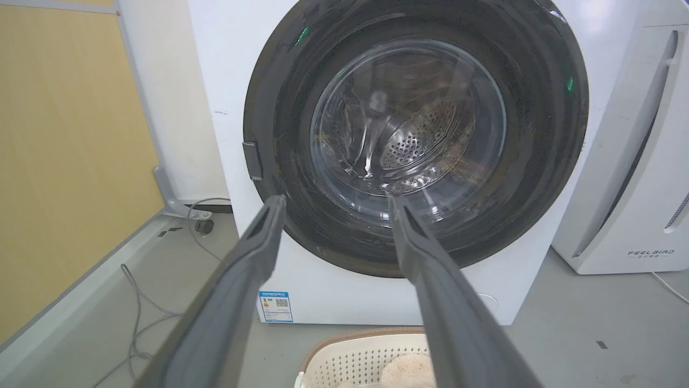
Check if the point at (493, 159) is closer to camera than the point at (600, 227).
yep
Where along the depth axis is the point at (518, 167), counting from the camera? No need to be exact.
around 397 mm
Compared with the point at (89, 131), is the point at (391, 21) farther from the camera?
nope
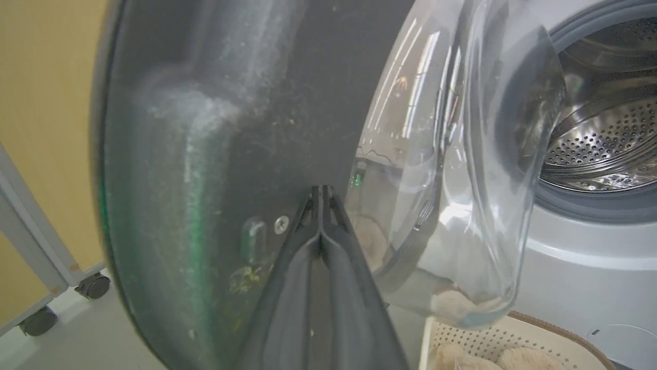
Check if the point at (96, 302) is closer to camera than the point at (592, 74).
nope
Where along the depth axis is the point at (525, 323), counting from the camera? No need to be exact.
around 435 mm
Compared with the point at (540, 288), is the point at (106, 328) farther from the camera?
yep
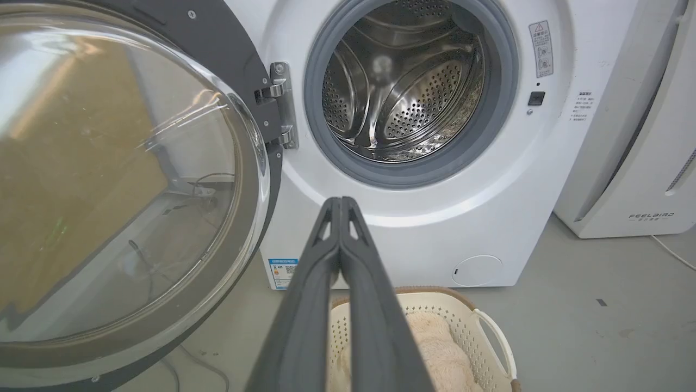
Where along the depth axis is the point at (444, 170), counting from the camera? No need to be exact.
around 494 mm
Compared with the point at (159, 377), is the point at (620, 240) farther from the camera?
yep
